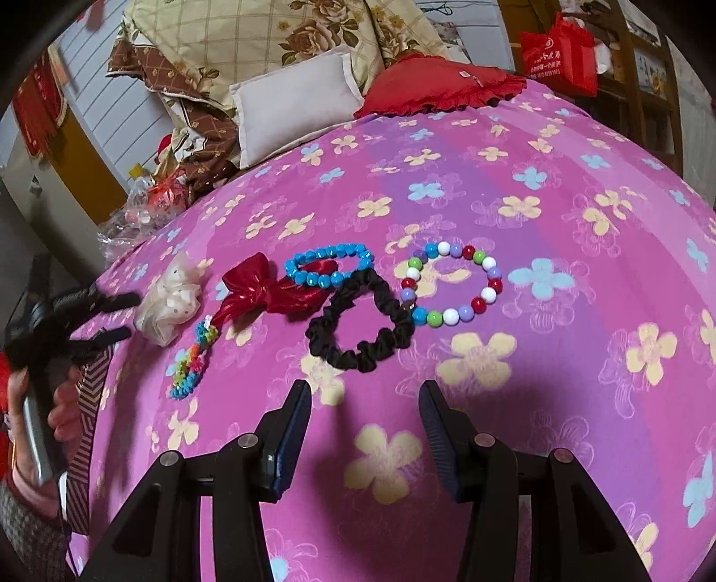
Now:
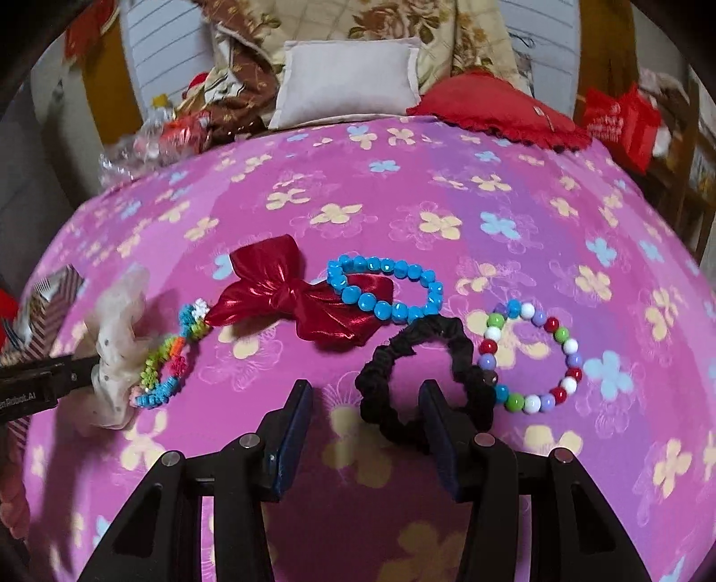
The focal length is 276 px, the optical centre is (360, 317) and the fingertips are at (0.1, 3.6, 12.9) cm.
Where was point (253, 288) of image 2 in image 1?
[241, 295]
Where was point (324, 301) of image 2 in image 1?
[288, 289]
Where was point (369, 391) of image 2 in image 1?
[312, 335]
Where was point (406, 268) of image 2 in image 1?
[343, 248]
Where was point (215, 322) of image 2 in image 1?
[219, 325]
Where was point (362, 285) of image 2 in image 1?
[311, 269]
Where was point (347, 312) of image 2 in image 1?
[303, 291]
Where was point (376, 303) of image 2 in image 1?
[319, 277]
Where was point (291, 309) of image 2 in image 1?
[263, 299]
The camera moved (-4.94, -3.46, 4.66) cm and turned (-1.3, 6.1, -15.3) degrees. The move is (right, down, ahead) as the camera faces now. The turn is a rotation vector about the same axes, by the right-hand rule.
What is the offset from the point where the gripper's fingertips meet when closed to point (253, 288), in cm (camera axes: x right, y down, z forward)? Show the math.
Same point in image 1: (241, 295)
Lens distortion: too large to triangulate
Depth ≈ 15.3 cm
Right of the camera ≈ -6.3 cm
Down from the camera ≈ -1.7 cm
From the fingertips = (right, down, depth) - fingertips = (-6.3, -1.7, 15.3) - (0.1, 3.6, 12.9) = (-6.4, -5.3, 2.4) cm
Between the fingers? no
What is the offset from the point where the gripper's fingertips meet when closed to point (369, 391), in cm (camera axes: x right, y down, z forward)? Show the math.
Same point in image 1: (312, 335)
Lens distortion: small
With the camera's turn undone = (312, 335) rotated by (1.3, -6.1, 15.3) degrees = (279, 312)
Disparity in x = 279 - 369 = -90 px
Pixels from centre = 279 - 360 = -81 px
Depth = (focal length × move right - pixels from centre × move ahead) / disparity = (276 × (-4.94) - (-81) × 4.66) / (-90) = (-1363.44 - (-377.46)) / (-90) = -985.98 / (-90) = 11.0 cm
Right of the camera = (x - centre x) × depth / focal length = (369 - 360) × 11.0 / 276 = 0.4 cm
Down from the camera = (y - centre y) × depth / focal length = (391 - 317) × 11.0 / 276 = 2.9 cm
From the fingertips = (right, down, depth) - fingertips = (0.4, 2.9, 11.0) - (0.1, 3.6, 12.9) = (0.3, -0.7, -1.9) cm
Between the fingers? maybe
